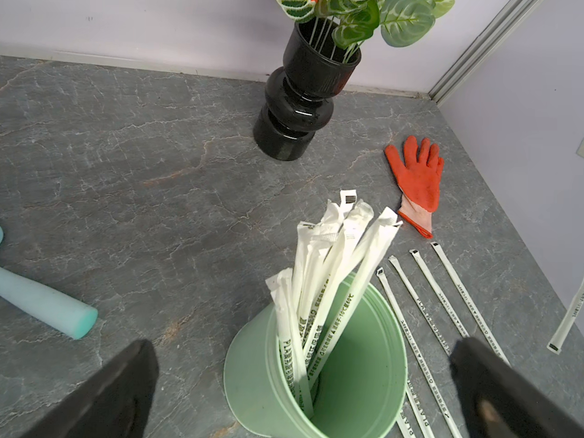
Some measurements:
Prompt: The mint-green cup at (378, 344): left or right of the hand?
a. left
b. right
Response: b

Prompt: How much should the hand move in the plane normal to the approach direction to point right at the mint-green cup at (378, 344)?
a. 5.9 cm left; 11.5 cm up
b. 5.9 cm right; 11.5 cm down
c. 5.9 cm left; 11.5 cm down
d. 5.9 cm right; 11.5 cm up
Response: b

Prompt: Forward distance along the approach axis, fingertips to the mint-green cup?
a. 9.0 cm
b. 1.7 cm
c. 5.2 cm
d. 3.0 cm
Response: a

